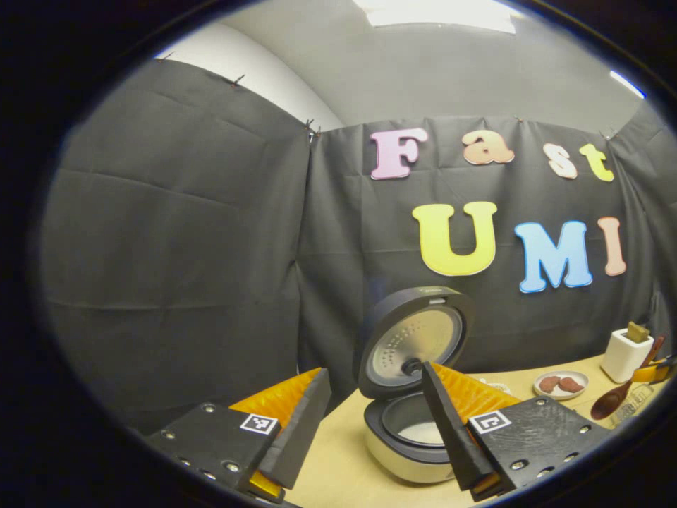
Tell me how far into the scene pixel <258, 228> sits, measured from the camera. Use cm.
~94.0cm

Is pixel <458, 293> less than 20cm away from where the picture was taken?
nope

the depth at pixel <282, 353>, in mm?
~916mm

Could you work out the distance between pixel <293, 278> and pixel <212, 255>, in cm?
~42.7cm

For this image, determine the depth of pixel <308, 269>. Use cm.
~108.4cm

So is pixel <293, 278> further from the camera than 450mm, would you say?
yep

